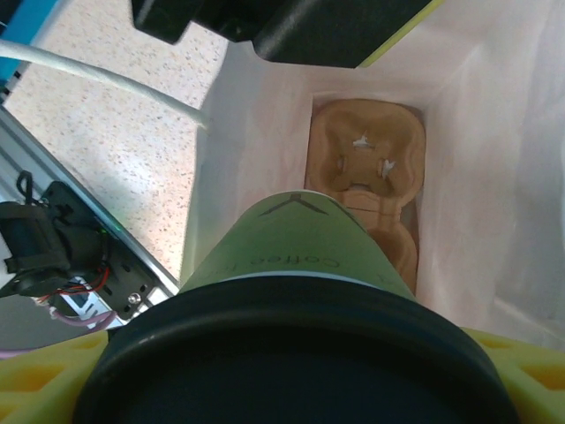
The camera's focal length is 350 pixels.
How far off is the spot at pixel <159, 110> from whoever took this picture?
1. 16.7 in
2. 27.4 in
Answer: 1
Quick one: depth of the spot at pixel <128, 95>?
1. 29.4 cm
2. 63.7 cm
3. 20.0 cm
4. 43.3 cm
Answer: 4
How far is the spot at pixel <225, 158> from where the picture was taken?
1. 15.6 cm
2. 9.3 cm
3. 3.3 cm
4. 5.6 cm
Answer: 1
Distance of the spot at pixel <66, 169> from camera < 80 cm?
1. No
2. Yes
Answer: 2
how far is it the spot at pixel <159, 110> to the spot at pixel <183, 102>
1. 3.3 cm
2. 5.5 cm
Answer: 1
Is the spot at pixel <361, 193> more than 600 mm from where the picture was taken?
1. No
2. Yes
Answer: 1
